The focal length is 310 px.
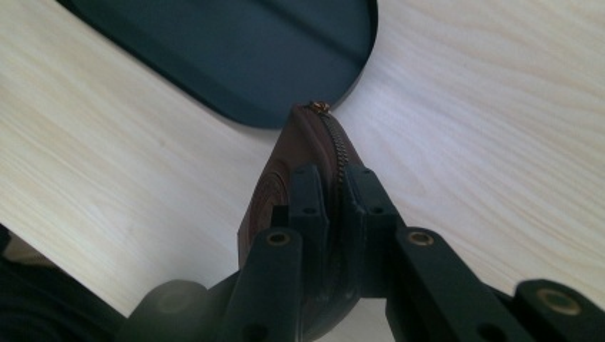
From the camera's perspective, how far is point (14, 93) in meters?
0.275

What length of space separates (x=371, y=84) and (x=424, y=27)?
5.9 centimetres

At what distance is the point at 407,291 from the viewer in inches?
2.57

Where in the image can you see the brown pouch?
[298,151]

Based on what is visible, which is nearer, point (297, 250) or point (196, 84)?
point (297, 250)

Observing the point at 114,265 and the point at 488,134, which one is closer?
the point at 488,134

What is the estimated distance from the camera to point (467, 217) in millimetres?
244

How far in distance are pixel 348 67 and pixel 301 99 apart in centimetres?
4.4

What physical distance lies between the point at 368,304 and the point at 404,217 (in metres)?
0.078

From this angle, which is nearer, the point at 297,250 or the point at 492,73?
the point at 297,250

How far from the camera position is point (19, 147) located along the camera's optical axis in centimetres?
27.8

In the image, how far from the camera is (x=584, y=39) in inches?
8.96

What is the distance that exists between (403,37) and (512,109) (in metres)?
0.100

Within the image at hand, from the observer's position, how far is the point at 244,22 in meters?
0.249

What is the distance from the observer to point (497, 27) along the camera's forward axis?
0.233m

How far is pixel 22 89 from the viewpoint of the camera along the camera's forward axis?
0.274 metres

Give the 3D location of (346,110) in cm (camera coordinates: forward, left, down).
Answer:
(24.7, -3.5, -4.8)

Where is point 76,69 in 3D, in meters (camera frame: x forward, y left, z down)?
(0.268, 0.196, -0.089)
